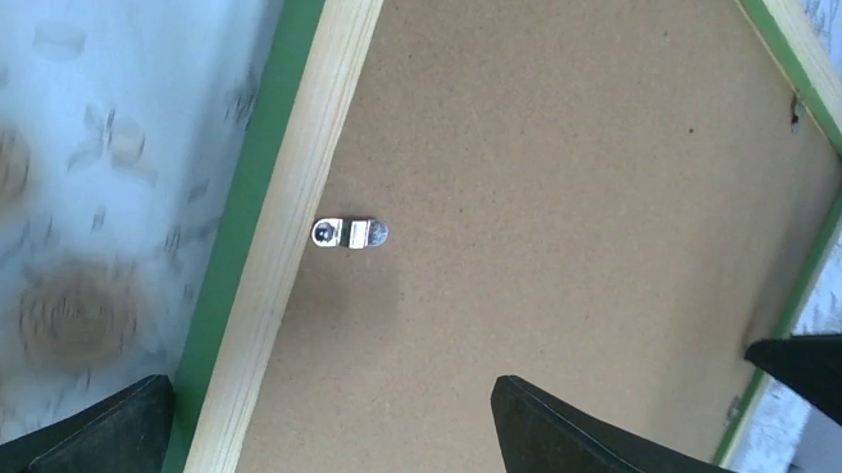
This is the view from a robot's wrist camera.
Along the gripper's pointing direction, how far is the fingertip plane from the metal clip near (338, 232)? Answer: Roughly 3.9 cm.
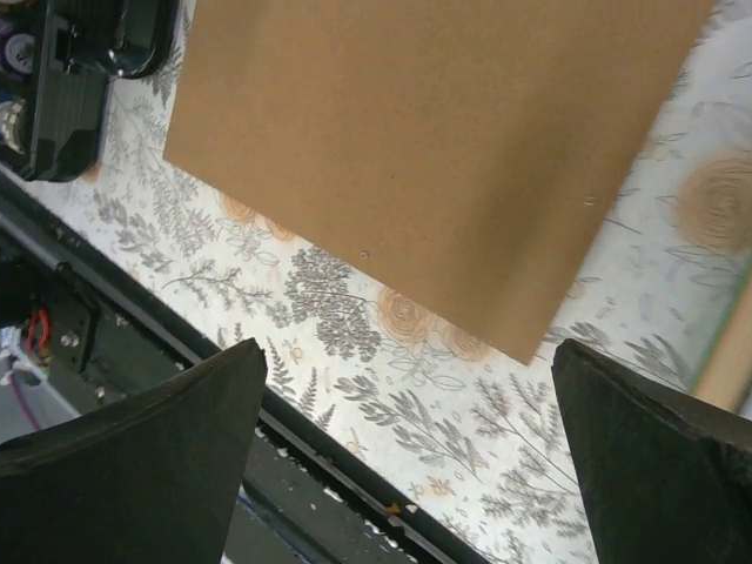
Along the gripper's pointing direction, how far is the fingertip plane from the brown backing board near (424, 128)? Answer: Roughly 16.8 cm.
